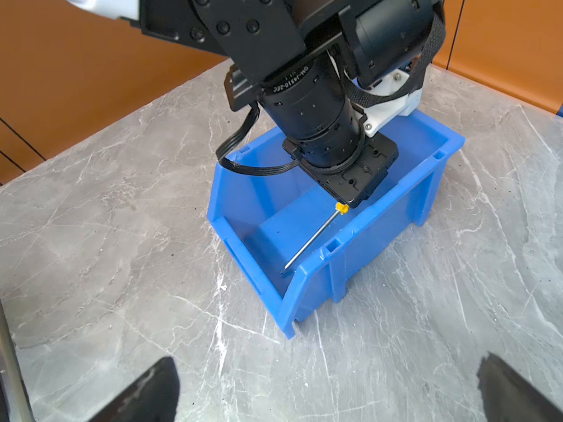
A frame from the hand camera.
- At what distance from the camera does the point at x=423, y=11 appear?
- ~159 millimeters
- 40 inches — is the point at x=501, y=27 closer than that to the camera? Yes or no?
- yes
